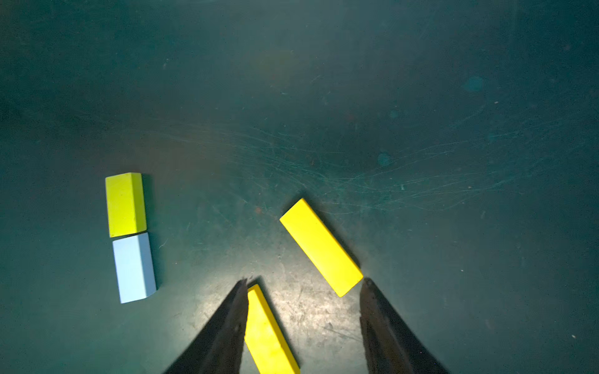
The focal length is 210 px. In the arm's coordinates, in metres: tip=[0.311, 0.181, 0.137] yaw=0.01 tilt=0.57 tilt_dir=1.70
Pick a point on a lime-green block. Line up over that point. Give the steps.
Lime-green block: at (125, 204)
Where the gripper would land: (308, 248)
Gap right in the picture ≈ -0.194 m
Gap up in the picture ≈ 0.039 m
Picture right, in the arm's axes = (cos(yaw), sin(yaw)) = (cos(0.01), sin(0.01)) = (1.000, 0.010)
Picture up, in the arm's axes = (-sin(yaw), cos(yaw)) = (-0.010, 1.000)
Move = gap right · picture right + gap up · picture up = -0.194 · (1.000, 0.010) + 0.039 · (-0.010, 1.000) = (-0.194, 0.037) m
New position = tip + move = (0.311, 0.181) + (-0.194, 0.037) = (0.117, 0.218) m
Length of the move = √((-0.194)² + 0.037²) = 0.197 m
Lined up already (within 0.02 m)? 0.197 ≥ 0.02, so no
